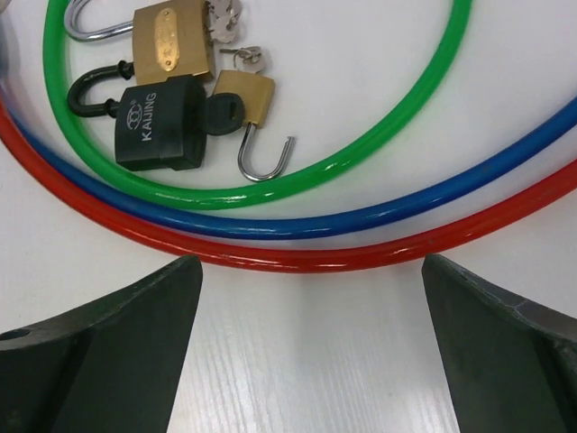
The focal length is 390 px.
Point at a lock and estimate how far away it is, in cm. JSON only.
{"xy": [172, 45], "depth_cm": 25.4}
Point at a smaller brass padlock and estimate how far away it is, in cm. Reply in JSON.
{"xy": [251, 86], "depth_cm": 24.2}
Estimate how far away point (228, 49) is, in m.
0.259
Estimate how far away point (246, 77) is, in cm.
24.3
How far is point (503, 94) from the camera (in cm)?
22.7
